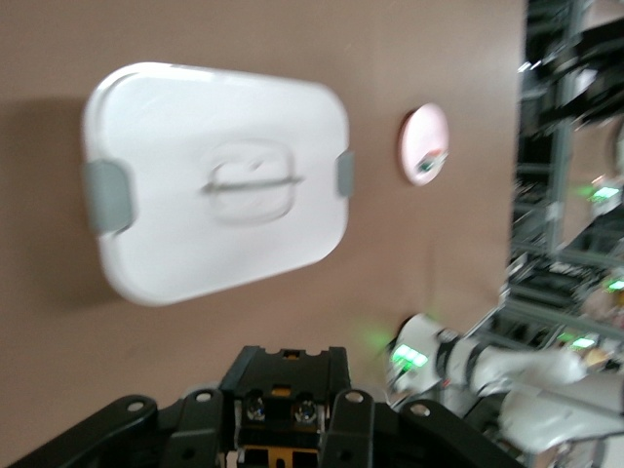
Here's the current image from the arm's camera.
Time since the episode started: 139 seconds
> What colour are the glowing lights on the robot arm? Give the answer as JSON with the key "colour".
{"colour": "green"}
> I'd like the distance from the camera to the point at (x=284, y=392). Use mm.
120 mm
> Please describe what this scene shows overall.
A brown tabletop holds a lidded container and a small round plate with something on it. A black gripper reaches in from the bottom edge, and a robot arm with glowing lights is at the lower right. Metal framing and other equipment are blurred in the background on the right.
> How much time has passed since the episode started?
139 seconds
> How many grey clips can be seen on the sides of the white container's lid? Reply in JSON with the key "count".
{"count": 2}
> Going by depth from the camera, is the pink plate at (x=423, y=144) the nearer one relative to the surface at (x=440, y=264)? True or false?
True
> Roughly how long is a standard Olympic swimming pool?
50 metres
